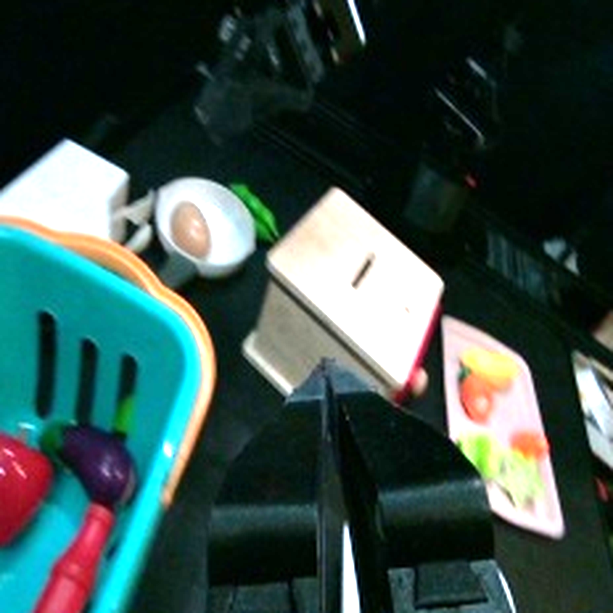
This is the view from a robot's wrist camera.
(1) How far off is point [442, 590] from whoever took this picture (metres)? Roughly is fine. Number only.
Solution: 0.07
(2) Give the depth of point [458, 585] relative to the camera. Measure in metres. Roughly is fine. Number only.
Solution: 0.07
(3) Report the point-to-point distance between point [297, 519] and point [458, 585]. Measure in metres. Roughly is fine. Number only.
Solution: 0.03
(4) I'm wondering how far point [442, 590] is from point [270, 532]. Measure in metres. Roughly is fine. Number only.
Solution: 0.03
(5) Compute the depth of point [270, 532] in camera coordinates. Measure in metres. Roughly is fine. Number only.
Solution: 0.07
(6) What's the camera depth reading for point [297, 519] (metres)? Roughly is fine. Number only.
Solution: 0.07
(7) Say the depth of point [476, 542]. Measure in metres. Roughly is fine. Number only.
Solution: 0.07
